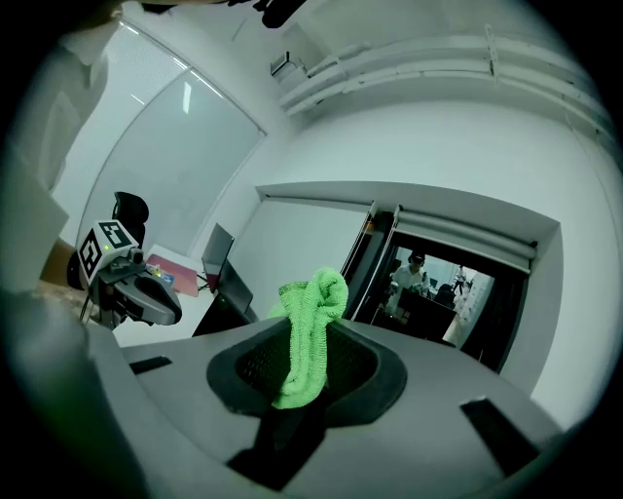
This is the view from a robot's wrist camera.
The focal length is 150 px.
Q1. Is the point at 225,252 nearer to the camera than the cloth at 309,331, or the other way round?
A1. The cloth at 309,331.

Q2. Is it the case that the point at 193,176 is closer to the camera than the point at 287,116?
A2. Yes.

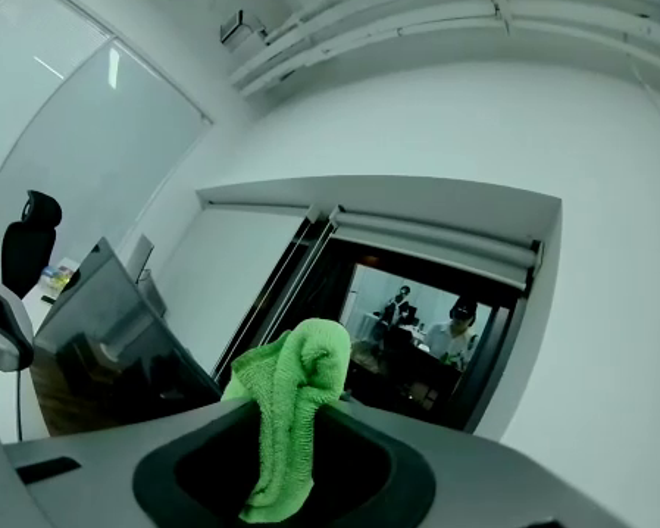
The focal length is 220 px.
Q3. Is the point at 163,96 nearer to the camera than the cloth at 291,412, or the other way round?
A3. The cloth at 291,412.

Q4. Is it the case that the point at 177,199 is closer to the camera than the point at 256,241?
A4. No.

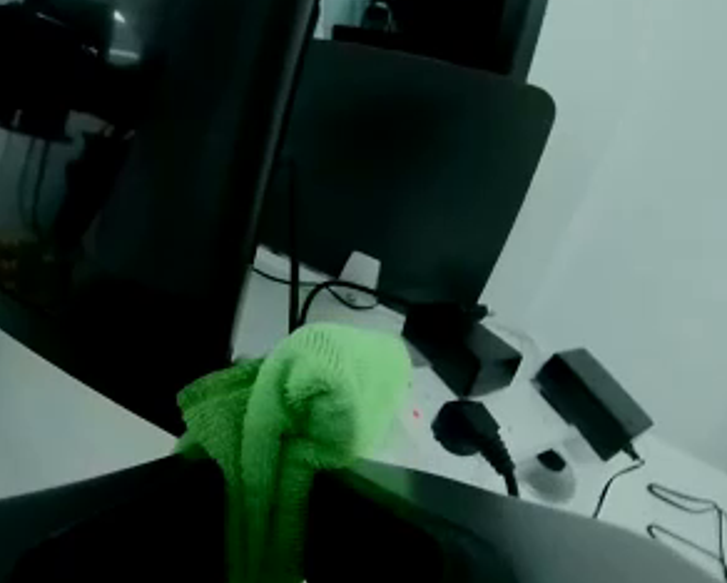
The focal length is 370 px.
Q5. Is the point at 456,384 nearer to the camera than the bright green cloth at 280,447, or the other way round?
A5. The bright green cloth at 280,447.

